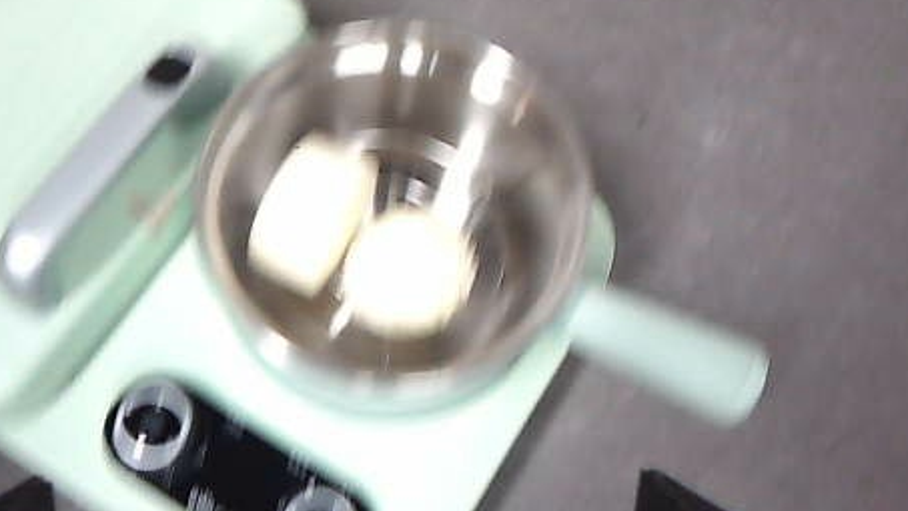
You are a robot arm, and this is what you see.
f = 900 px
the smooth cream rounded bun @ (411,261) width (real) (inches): 2.0
